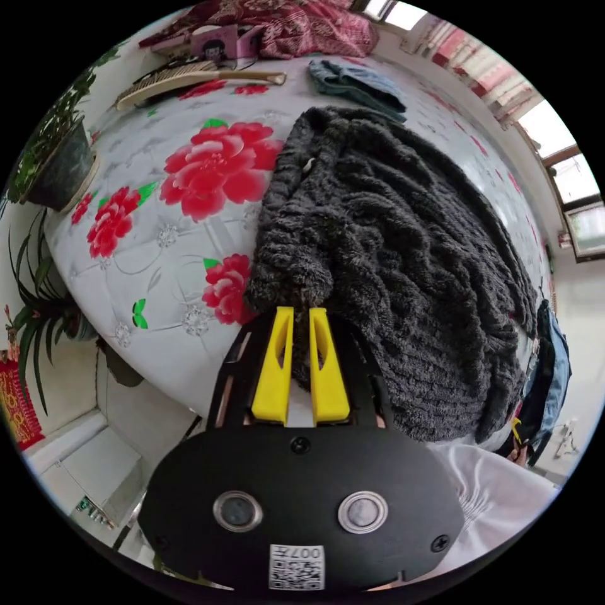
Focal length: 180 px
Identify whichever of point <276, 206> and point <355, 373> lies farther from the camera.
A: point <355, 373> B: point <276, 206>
B
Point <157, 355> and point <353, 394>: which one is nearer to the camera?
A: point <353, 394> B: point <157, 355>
A
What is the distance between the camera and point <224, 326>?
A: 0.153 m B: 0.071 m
A
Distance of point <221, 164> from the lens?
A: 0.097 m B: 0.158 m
B
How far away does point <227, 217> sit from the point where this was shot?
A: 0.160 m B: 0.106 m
A
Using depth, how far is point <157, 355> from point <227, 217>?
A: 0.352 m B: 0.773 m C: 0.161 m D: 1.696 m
C
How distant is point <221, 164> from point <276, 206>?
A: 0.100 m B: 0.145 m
A
